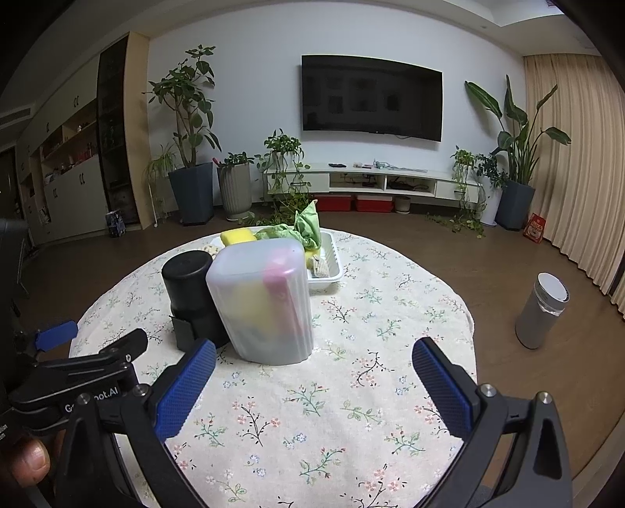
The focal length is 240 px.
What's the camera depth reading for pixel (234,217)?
197.8 cm
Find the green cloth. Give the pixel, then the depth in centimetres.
(300,231), 44.9 cm
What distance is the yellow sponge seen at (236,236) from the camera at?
43.1 cm
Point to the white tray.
(333,268)
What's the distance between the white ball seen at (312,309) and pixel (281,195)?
This image doesn't seem to have a white ball in it.
